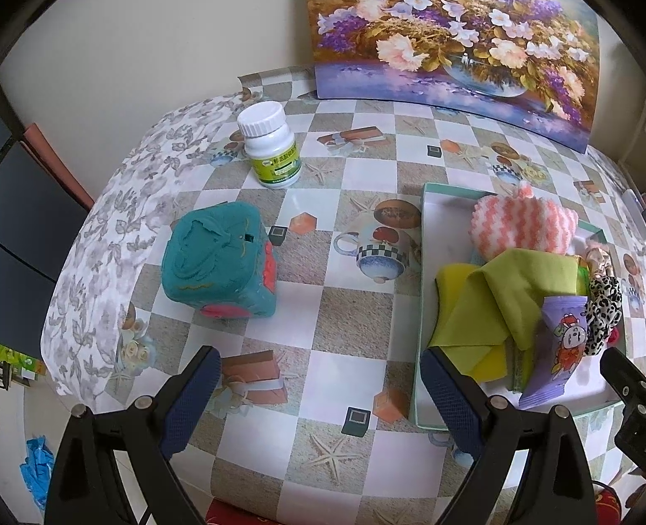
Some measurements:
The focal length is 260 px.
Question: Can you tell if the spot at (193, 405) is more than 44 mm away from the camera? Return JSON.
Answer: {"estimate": true}

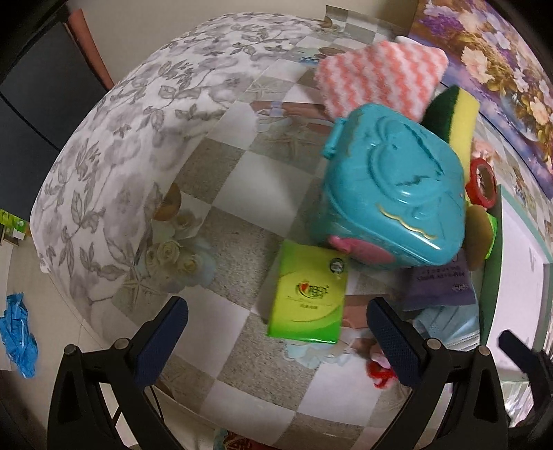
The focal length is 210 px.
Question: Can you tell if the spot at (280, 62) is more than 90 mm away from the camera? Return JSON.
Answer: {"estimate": true}

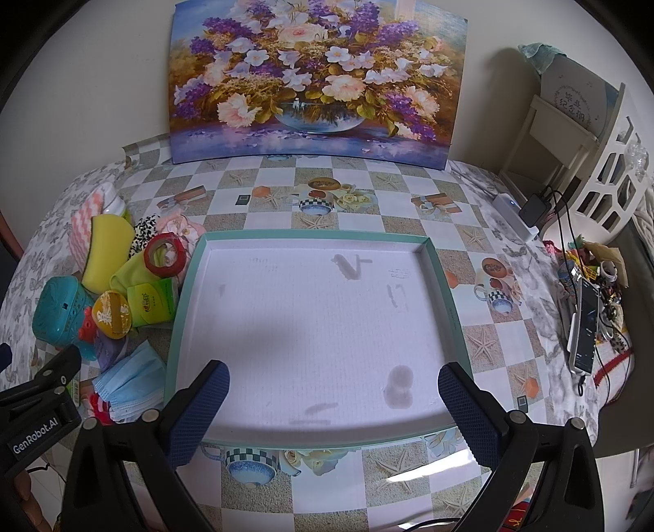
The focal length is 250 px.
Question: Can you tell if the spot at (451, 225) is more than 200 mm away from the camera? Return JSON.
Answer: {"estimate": true}

